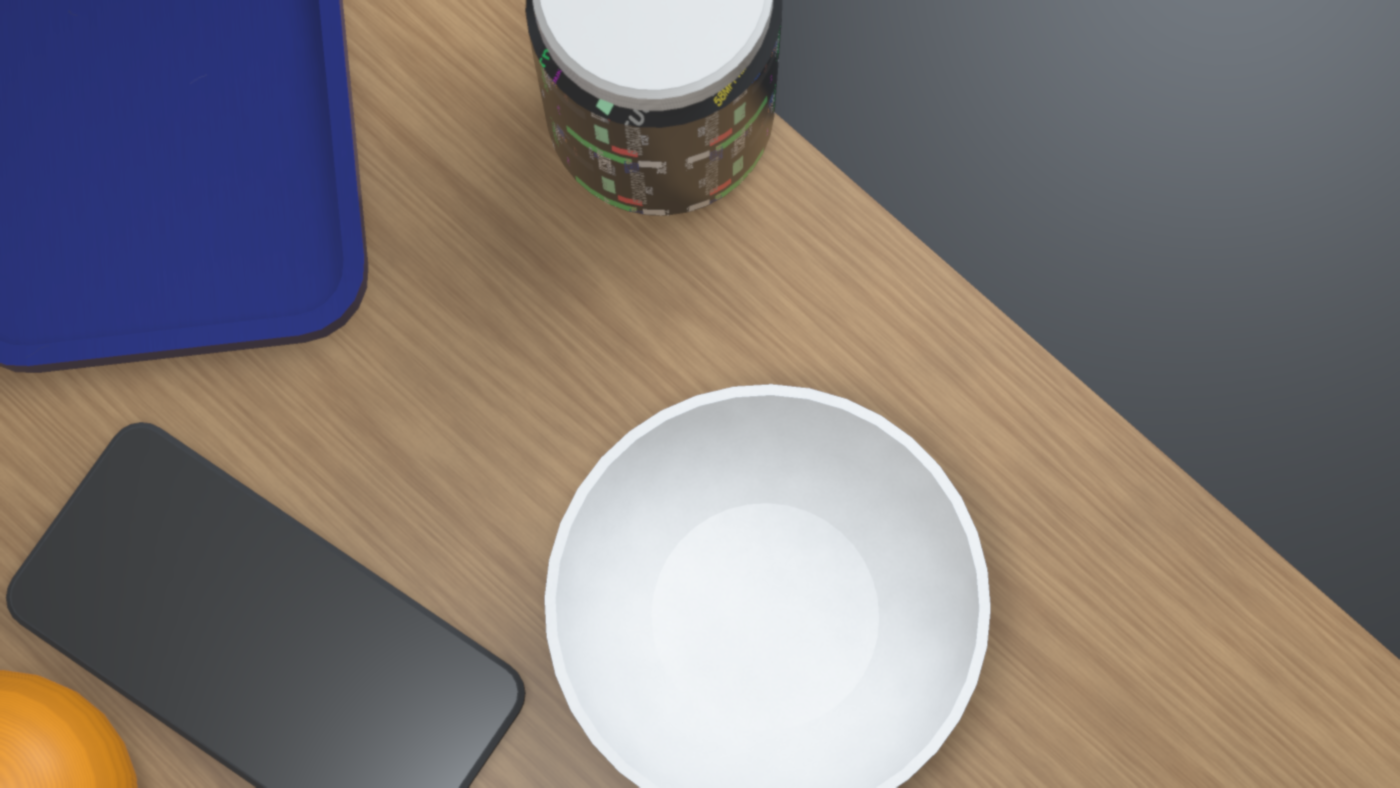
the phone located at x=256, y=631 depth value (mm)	858
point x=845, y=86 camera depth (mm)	897
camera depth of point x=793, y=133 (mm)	893
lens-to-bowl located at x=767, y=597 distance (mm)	863
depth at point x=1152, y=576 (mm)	868
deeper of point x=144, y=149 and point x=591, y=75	point x=144, y=149
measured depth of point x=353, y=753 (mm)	851
